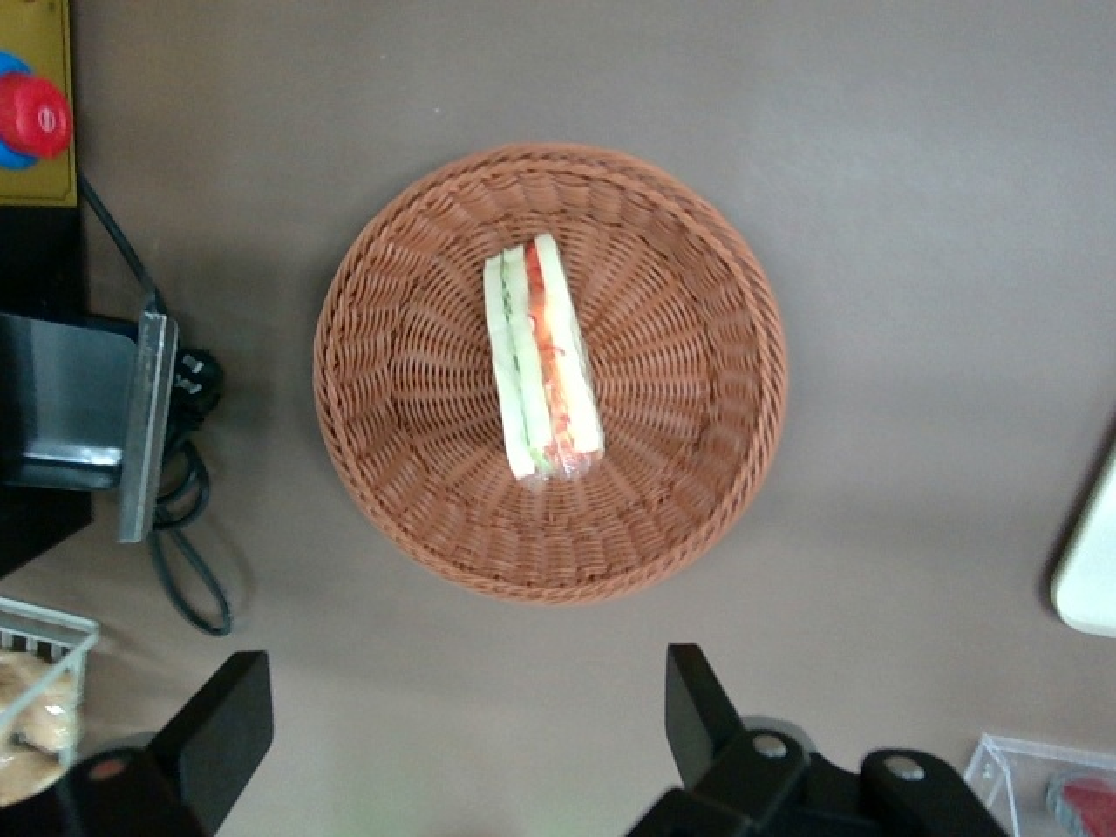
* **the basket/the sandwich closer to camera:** The sandwich.
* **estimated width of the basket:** 29.3 centimetres.
